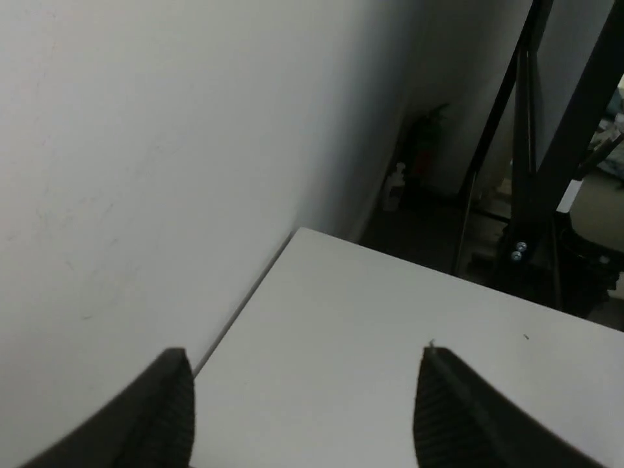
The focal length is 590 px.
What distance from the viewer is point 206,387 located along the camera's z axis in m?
0.577

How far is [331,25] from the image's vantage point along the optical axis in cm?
70.4

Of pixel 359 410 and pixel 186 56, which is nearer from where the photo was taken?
pixel 186 56

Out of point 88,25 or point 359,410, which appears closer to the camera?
point 88,25

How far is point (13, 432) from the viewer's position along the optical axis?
0.969ft

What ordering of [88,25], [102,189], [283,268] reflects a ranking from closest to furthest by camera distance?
[88,25], [102,189], [283,268]

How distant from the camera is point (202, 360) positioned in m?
0.603

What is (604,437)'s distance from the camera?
24.79 inches

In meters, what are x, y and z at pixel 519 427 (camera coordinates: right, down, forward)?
(0.030, 0.028, 0.085)

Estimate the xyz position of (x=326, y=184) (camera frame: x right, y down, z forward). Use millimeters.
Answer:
(25, -86, 1026)

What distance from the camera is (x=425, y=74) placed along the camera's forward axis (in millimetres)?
2267

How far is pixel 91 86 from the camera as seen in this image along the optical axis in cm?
27.3

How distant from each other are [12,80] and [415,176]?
7.624 feet

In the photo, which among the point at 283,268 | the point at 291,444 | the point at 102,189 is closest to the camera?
the point at 102,189

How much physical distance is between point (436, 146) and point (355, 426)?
6.549ft

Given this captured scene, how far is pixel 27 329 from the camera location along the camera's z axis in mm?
281

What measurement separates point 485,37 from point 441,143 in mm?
434

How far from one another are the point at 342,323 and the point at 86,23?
517mm

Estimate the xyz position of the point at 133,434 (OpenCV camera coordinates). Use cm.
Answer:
(-2.5, 2.8, 8.1)

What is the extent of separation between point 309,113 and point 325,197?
13.10 inches

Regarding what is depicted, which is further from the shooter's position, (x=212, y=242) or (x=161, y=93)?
(x=212, y=242)

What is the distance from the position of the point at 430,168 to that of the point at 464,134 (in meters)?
0.191

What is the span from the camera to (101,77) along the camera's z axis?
0.914ft
